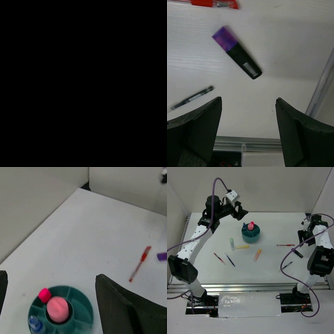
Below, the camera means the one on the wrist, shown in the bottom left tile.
Width of the pink marker at pixel (58,309) please. Report lengths in centimetres.

Around 4.5 cm.

how far apart the pink marker at pixel (58,309) and the blue-capped bottle at pixel (34,323)
Report lengths in centimetres.

Around 5.4 cm.

Need depth of the blue-capped bottle at pixel (34,323) from the camera. Report lengths in centimetres.

Around 36.3 cm.

How far is the pink marker at pixel (58,309) from me, looking through this camera? Report lengths in centimetres.

Around 36.3 cm.

